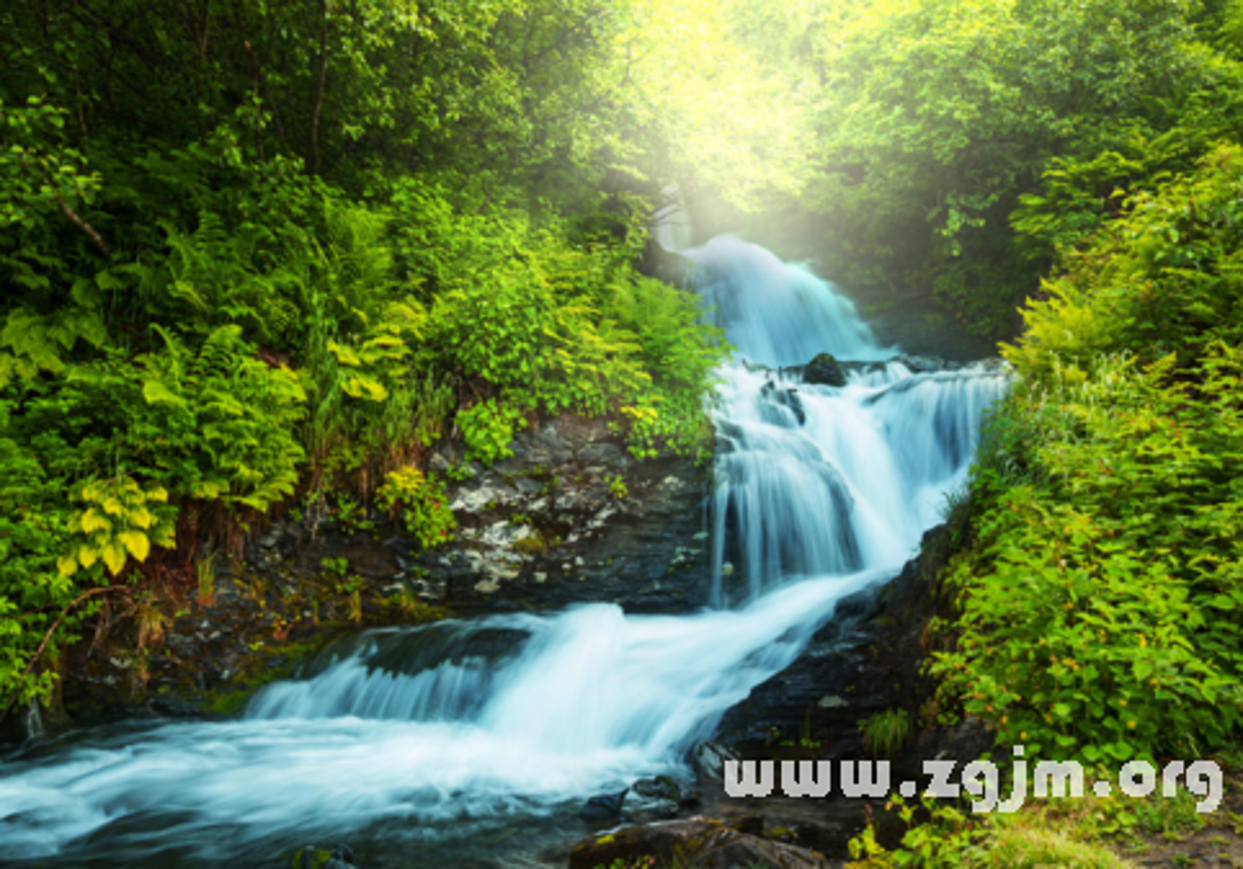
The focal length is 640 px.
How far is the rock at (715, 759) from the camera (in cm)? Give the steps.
Edges: (691, 752), (724, 775)
Actual span ≈ 30.1 cm
Apparent span = √((724 − 691)² + (775 − 752)²) = 40 px
Distance from the camera = focal length × actual span ÷ apparent span = 640 × 30.1 ÷ 40 = 481.6 cm
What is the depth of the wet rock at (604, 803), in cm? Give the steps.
Edges: (581, 815), (629, 789)
Actual span ≈ 36.1 cm
Apparent span = √((629 − 581)² + (815 − 789)²) = 55 px
Distance from the camera = focal length × actual span ÷ apparent span = 640 × 36.1 ÷ 55 = 420.1 cm
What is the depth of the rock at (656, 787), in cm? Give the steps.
Edges: (630, 785), (681, 794)
Actual span ≈ 35.2 cm
Apparent span = √((681 − 630)² + (794 − 785)²) = 52 px
Distance from the camera = focal length × actual span ÷ apparent span = 640 × 35.2 ÷ 52 = 433.2 cm
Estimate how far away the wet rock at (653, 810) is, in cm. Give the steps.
Edges: (621, 812), (678, 809)
Actual span ≈ 36.7 cm
Apparent span = √((678 − 621)² + (812 − 809)²) = 57 px
Distance from the camera = focal length × actual span ÷ apparent span = 640 × 36.7 ÷ 57 = 412.1 cm
